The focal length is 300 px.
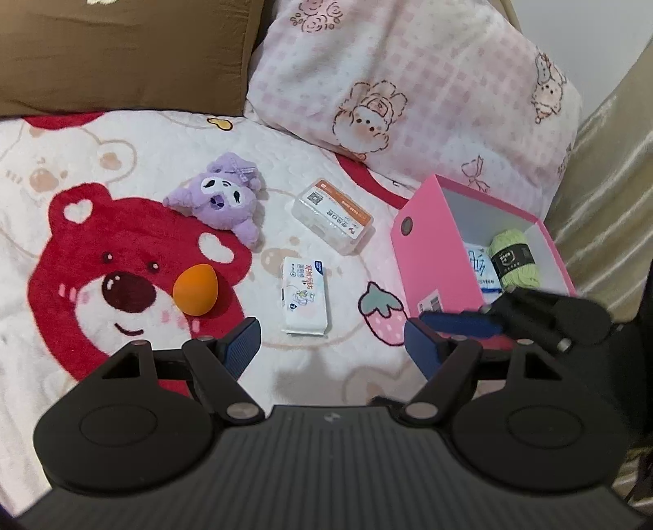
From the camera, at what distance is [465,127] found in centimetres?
44.2

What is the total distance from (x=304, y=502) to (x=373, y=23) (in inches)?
18.55

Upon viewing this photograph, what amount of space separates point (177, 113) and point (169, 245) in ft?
0.71

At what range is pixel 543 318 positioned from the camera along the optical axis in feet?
0.51

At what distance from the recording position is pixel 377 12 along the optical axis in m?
0.32

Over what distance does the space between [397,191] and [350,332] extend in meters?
0.27

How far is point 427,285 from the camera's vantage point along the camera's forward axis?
0.34 meters

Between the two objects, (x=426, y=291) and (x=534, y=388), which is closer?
(x=534, y=388)

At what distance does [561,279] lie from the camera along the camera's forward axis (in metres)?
0.40

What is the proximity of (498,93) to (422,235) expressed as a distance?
300 mm

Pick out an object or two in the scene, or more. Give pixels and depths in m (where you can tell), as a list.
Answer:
- pink checked pillow (409,77): 0.394 m
- white bedspread (134,133): 0.317 m
- beige curtain (607,171)

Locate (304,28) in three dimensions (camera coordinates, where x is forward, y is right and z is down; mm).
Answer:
(343, -35, -312)

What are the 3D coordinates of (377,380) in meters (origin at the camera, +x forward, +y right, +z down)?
(0.290, 0.049, 0.133)

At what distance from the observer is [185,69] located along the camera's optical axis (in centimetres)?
32.4

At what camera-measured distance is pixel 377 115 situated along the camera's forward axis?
0.42 metres

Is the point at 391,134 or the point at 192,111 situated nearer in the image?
the point at 192,111

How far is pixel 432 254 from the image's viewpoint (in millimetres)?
334

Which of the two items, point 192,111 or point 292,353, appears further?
point 192,111
